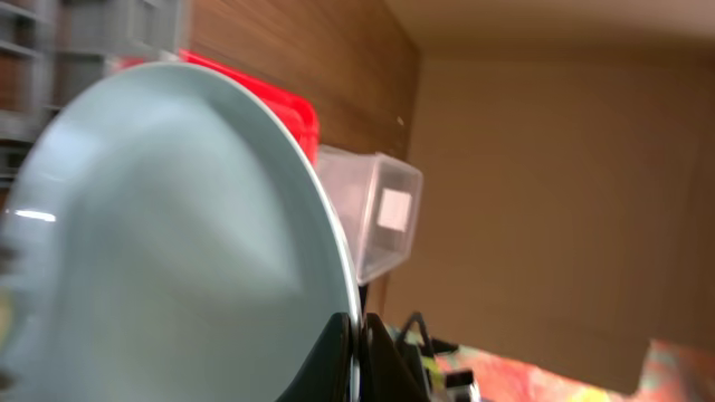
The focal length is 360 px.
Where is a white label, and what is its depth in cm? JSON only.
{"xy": [393, 217], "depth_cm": 75.5}
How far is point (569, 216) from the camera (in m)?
0.852
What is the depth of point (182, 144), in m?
0.117
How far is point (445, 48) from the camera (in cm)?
85.5
